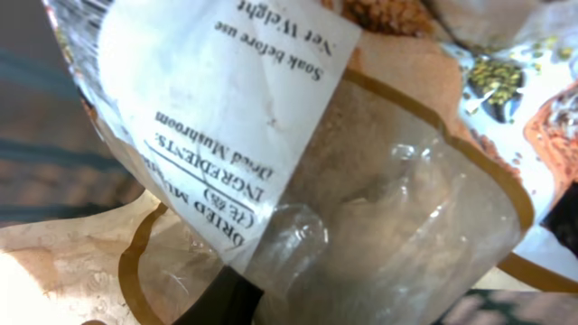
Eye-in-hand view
- Taking depth into account, what's the distance between the spot at (231,306) and the spot at (249,269)?
- About 1.6 centimeters.
- Taking depth into account, what's the distance between the spot at (258,253) and the spot at (230,311)?
- About 1.7 centimeters.
- Distance from camera to the spot at (231,306): does it exceed 10 centimeters?
- No.
- What depth would a depth sensor at the camera report for the spot at (232,299)?
- About 6.4 centimeters.
- Estimate the distance between the camera and the spot at (230,311).
- About 6.0 centimeters.
- How far into the scene is the spot at (258,253), counting from the camera?
- About 7.5 centimeters.
